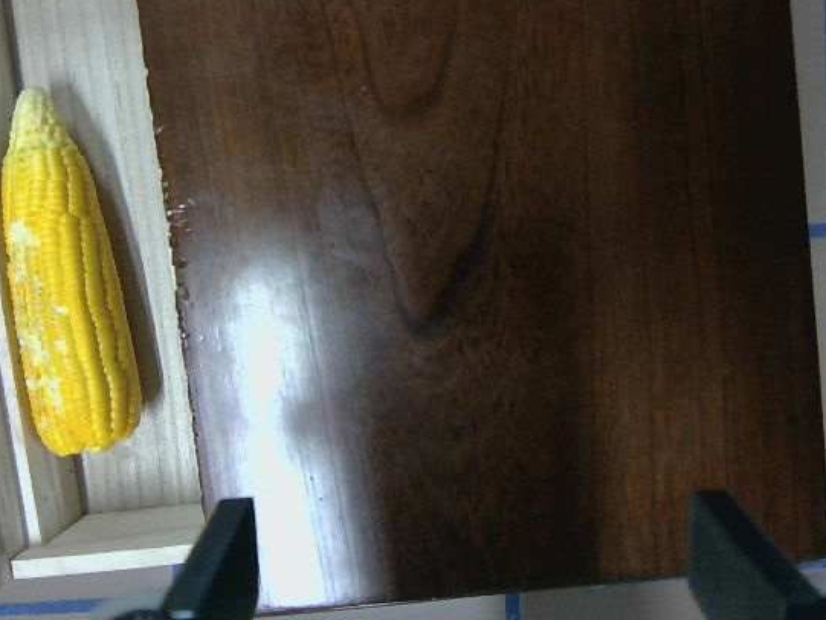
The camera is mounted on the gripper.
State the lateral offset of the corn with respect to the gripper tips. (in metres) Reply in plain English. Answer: The arm's lateral step to align the jaws with the corn is 0.20 m left.
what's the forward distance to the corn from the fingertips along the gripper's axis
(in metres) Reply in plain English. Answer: Ignoring sideways offset, the corn is ahead of the fingertips along the gripper's pointing direction by 0.23 m.
